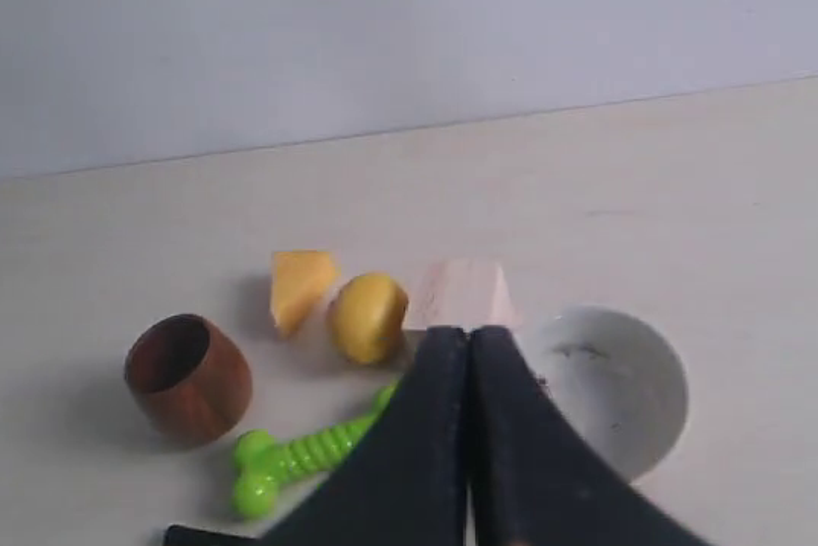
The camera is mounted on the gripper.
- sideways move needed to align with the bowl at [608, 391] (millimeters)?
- 101 millimeters to the right
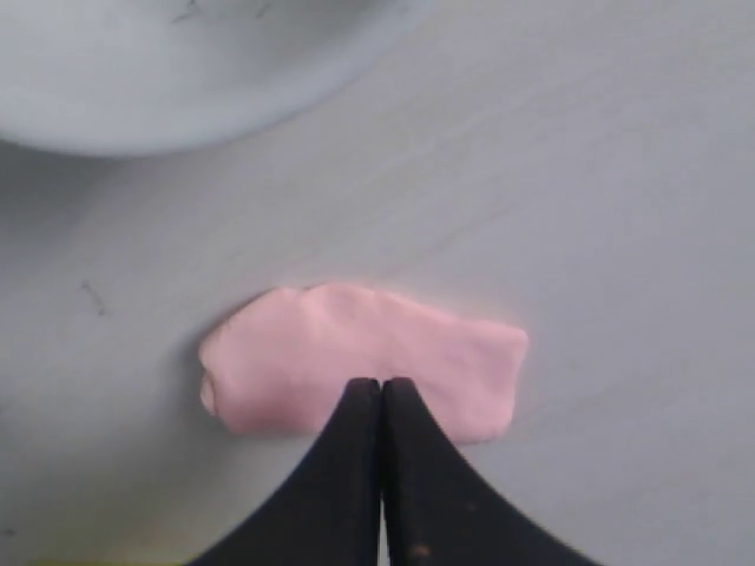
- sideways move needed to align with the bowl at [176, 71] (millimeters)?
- 39 millimeters to the left
